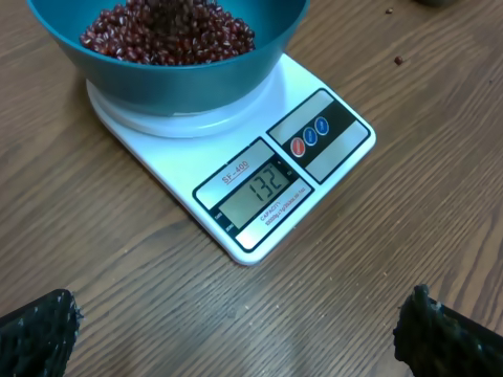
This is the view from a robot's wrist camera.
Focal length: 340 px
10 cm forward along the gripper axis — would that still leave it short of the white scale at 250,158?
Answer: yes
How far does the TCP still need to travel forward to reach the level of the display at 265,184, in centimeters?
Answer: 14.2 cm
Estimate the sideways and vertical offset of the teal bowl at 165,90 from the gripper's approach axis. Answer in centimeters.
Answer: left: 4.2 cm and up: 3.9 cm
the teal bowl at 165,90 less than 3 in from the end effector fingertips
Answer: no
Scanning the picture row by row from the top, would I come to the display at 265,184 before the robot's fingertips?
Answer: yes
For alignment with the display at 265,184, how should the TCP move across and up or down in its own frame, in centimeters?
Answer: right: 1.5 cm and down: 2.8 cm
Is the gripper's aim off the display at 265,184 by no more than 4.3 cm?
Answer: yes
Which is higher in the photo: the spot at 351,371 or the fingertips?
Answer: the fingertips
